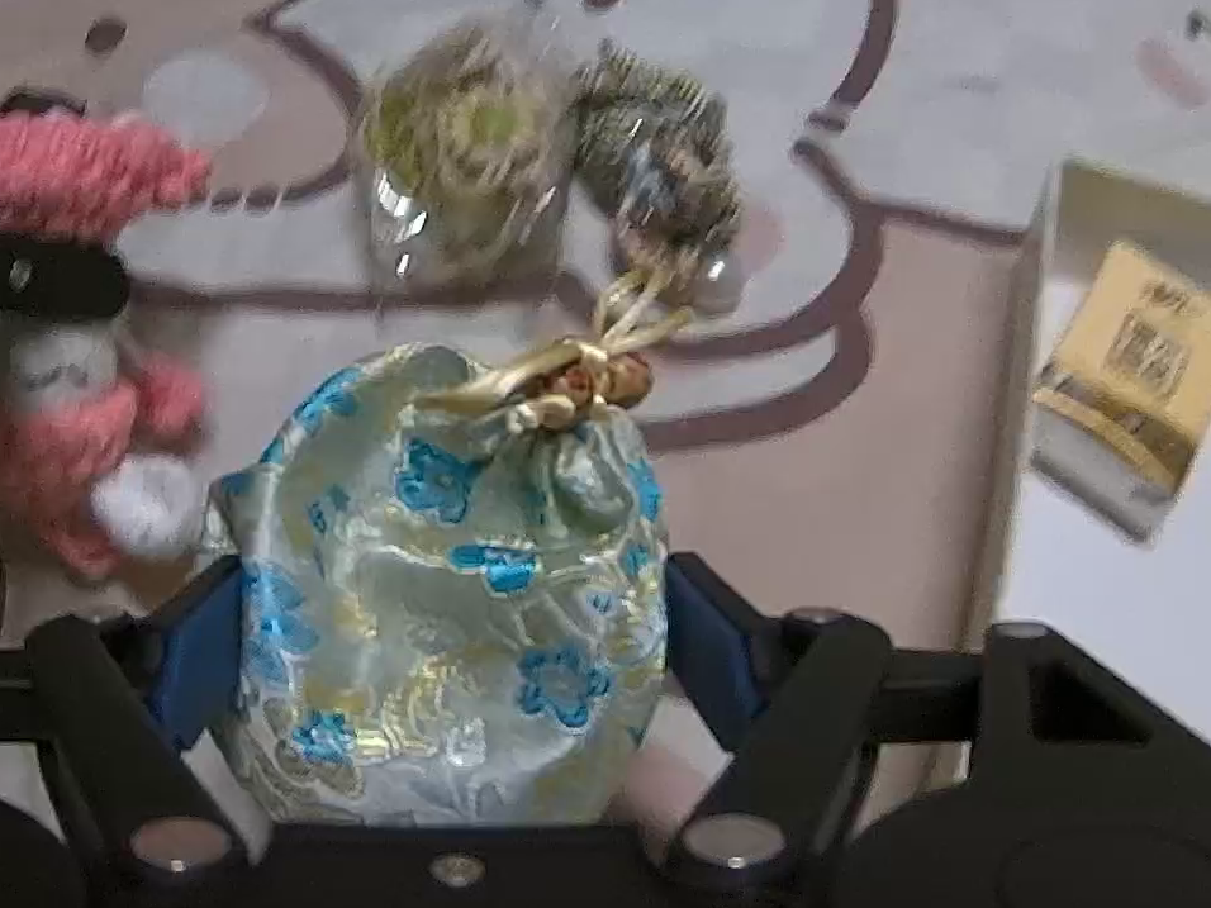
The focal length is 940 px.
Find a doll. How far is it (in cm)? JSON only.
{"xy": [61, 429], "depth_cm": 20.7}
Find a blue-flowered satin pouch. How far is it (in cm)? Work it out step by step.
Location: (455, 583)
Edges: (246, 584), (661, 584)
Apparent size = 661 - 246 = 415 px
True size ≈ 5.4 cm
Depth = focal length * true size / apparent size = 940 * 5.4 / 415 = 12.2 cm
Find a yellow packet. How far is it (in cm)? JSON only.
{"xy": [1138, 371], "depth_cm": 21.7}
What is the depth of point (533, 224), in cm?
28.0
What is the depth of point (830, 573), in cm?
23.0
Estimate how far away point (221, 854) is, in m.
0.053
